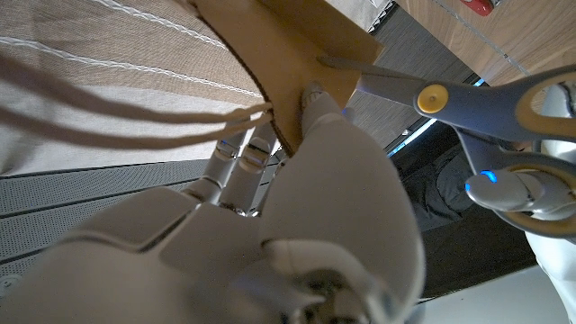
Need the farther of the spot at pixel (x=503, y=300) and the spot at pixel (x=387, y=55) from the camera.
the spot at pixel (x=387, y=55)
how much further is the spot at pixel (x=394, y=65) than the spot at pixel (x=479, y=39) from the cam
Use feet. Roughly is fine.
5 feet
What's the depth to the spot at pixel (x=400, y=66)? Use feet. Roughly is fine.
6 feet
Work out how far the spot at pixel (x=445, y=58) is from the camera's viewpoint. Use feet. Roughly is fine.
6 feet
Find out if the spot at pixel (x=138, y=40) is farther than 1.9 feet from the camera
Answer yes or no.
no
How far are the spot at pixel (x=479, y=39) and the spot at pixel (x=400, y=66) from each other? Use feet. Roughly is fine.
5 feet
